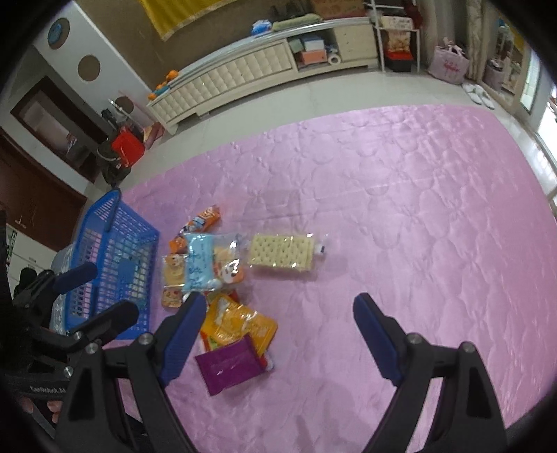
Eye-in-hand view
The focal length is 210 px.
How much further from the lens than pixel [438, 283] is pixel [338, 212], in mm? Close to 76mm.
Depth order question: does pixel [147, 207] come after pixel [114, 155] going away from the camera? No
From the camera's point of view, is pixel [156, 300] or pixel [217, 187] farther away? It's pixel [217, 187].
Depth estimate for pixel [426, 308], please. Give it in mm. It's roughly 180mm from the lens.
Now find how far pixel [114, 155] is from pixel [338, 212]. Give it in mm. Close to 1970mm.
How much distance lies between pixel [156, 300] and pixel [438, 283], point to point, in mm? Roughly 403mm in a straight line.
